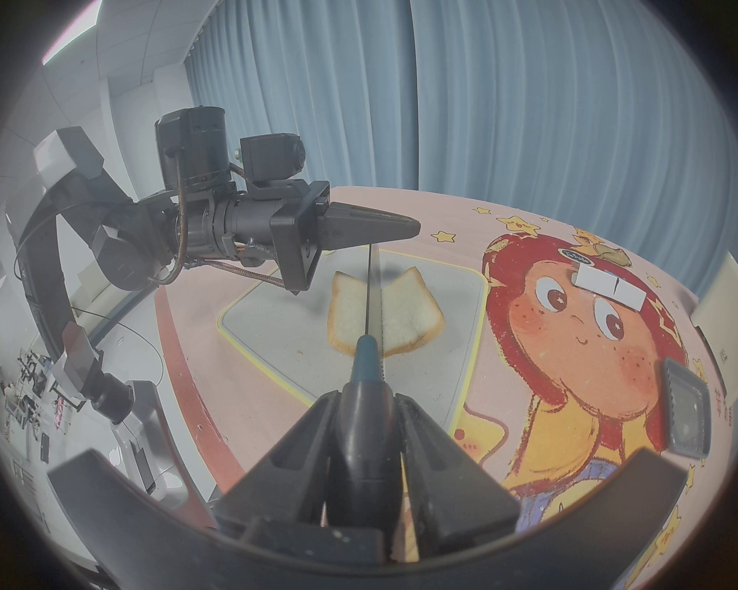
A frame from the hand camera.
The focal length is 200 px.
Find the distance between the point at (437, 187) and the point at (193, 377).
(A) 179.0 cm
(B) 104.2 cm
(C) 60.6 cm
B
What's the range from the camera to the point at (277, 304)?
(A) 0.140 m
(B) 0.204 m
B
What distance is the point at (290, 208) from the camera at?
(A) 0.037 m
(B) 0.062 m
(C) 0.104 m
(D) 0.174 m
C
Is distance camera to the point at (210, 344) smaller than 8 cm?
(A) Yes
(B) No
B
